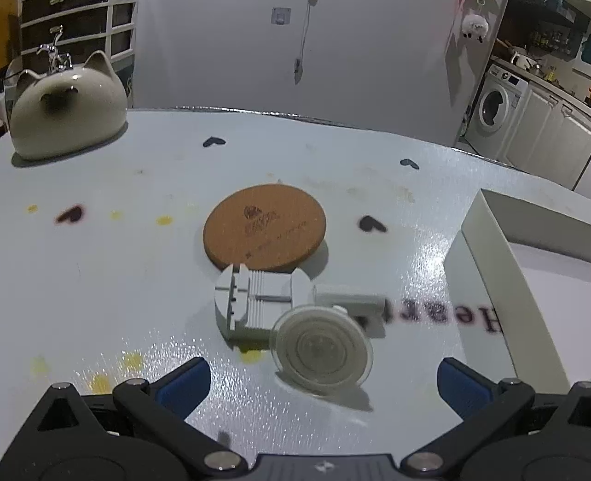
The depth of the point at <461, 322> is 24.3 cm.
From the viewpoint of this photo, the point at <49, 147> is 34.6 cm away.
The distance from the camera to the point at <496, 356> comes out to 22.0 cm.
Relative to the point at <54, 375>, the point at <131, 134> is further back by 25.7 cm.
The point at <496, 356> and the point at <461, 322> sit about 4.0 cm from each other.
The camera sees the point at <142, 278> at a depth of 23.8 cm.
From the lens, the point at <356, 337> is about 17.3 cm away.
